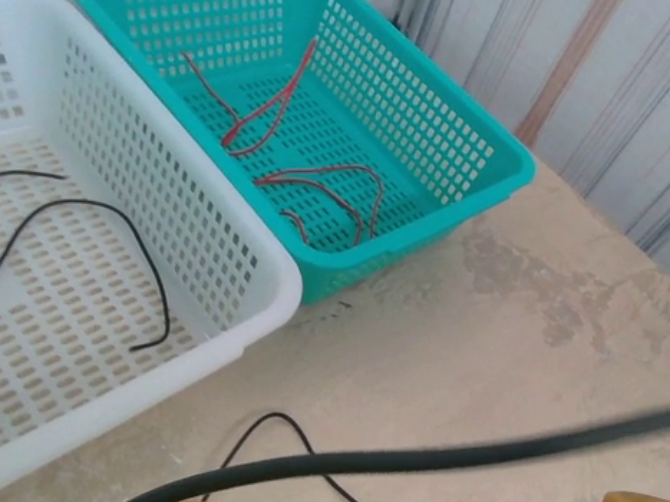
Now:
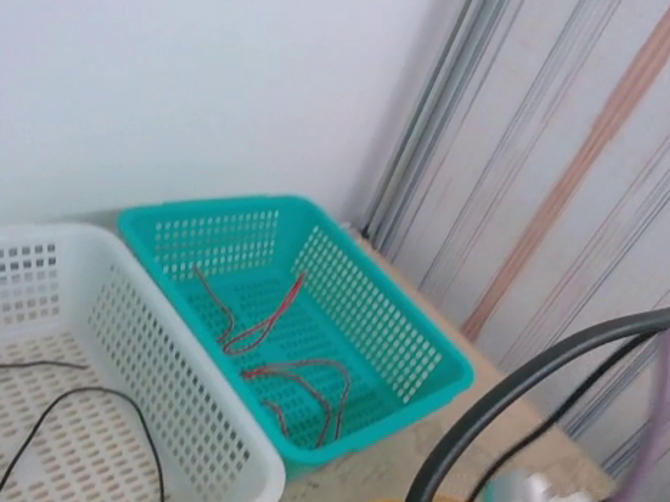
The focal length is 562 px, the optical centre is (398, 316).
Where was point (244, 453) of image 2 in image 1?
[251, 260]
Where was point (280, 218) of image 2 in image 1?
out of view
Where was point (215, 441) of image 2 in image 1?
[218, 249]
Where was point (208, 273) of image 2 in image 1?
[204, 66]
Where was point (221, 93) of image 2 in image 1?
out of view
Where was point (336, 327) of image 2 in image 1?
[364, 128]
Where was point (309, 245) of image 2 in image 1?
[324, 26]
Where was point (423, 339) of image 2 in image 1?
[471, 129]
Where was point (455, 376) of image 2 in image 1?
[512, 169]
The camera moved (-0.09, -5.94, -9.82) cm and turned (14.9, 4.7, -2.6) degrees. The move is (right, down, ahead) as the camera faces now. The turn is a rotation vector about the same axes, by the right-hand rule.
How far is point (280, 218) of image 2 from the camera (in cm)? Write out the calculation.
Same point in image 1: out of view, so can't triangulate
Depth by eye ≈ 73.1 cm
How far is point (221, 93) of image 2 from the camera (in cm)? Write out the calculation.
Same point in image 1: out of view, so can't triangulate
Depth by eye ≈ 66.7 cm
